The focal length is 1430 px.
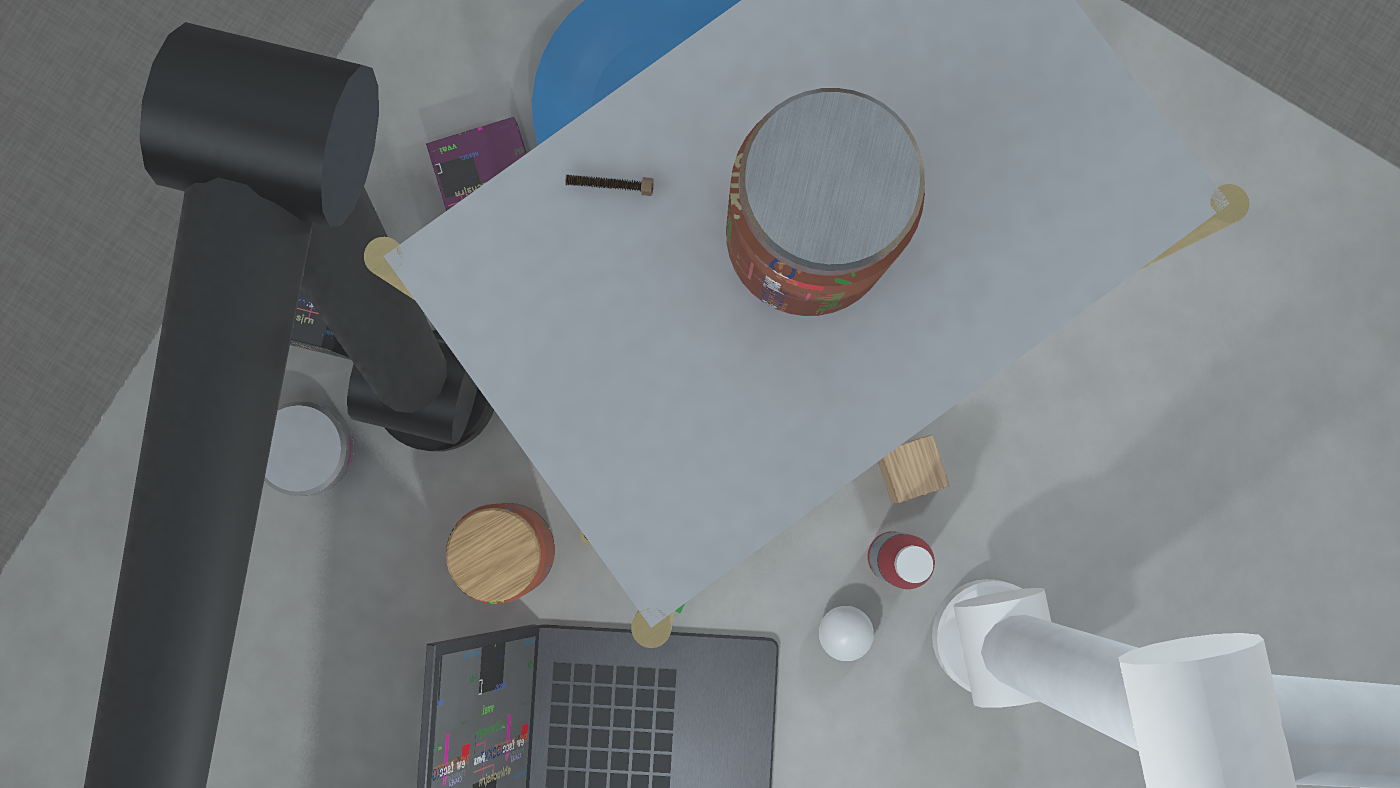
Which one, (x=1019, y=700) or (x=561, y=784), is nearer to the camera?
(x=1019, y=700)

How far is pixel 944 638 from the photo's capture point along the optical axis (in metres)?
1.268

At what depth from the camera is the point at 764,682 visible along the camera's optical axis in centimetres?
128.8

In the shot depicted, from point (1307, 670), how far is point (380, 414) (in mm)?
858

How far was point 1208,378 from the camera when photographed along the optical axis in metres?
1.317

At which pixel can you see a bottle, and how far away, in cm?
(901, 559), 117.1 cm

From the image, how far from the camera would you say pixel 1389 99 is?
85.11 inches

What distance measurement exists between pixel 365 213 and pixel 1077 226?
41.1 cm

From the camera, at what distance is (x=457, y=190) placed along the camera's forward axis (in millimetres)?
1303

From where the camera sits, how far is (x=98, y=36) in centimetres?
217.0

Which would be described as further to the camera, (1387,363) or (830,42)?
(1387,363)

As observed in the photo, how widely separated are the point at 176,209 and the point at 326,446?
103.7 centimetres

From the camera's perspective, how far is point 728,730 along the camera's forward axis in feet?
4.216

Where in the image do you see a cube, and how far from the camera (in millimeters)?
[913,470], 1264 millimeters

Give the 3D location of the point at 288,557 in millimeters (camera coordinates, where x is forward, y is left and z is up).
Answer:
(1308, 377, -150)

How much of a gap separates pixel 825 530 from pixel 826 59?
2.450 ft

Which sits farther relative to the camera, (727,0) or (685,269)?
(727,0)

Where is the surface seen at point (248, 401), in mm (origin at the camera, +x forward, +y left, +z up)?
(726, 230, -4)

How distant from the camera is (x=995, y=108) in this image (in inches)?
24.14
